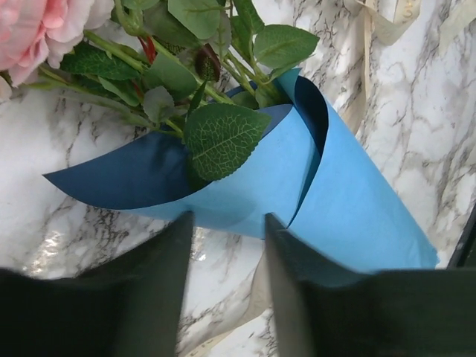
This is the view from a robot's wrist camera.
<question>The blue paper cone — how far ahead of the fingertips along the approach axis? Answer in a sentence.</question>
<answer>Only counting the approach direction, the blue paper cone is forward of the fingertip plane by 4.1 cm.</answer>
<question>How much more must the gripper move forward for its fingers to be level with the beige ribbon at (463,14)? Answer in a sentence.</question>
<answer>Along where the gripper points, the separation between its tips and the beige ribbon at (463,14) is 30.1 cm.</answer>
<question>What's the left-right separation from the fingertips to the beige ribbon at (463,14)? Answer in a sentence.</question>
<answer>The off-center distance of the beige ribbon at (463,14) from the gripper centerline is 27.9 cm right.</answer>
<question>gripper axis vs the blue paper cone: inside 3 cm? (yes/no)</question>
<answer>no</answer>
